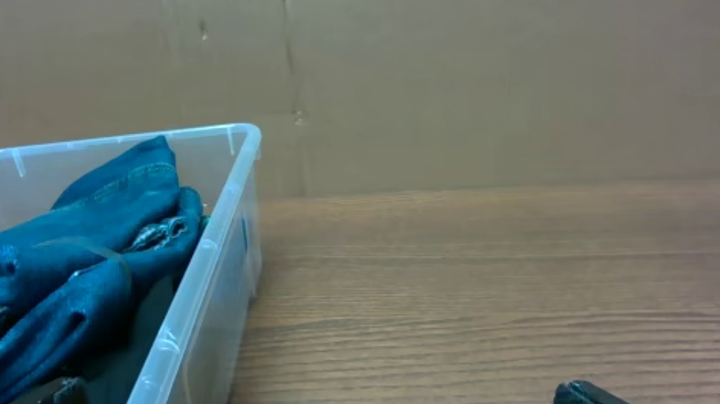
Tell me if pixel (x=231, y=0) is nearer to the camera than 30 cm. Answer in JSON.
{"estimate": false}
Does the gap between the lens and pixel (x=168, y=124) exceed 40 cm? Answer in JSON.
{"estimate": true}
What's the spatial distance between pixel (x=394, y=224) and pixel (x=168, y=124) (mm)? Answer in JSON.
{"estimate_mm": 313}
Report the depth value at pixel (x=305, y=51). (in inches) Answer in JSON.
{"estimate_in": 22.8}
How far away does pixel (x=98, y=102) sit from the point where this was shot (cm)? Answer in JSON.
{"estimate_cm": 60.6}
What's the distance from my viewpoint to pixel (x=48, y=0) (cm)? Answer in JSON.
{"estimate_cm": 56.2}
